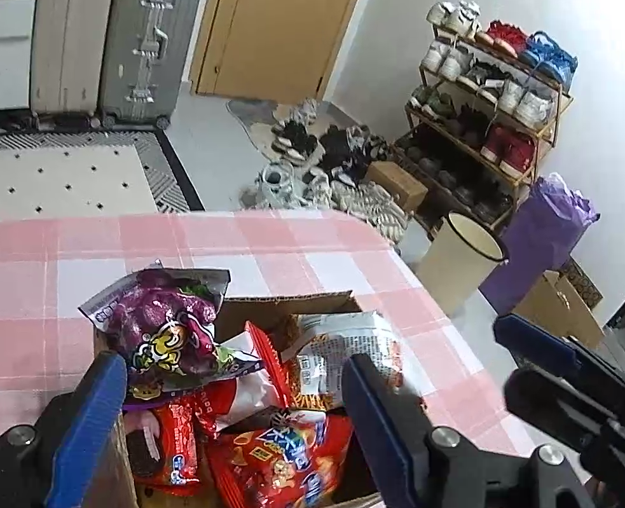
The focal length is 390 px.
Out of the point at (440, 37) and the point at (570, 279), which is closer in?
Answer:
The point at (570, 279).
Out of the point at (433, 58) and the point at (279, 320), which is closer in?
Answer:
The point at (279, 320).
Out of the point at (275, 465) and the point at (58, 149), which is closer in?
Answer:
The point at (275, 465).
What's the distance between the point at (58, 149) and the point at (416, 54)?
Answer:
Approximately 197 cm.
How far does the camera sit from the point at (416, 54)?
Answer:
Approximately 207 cm.
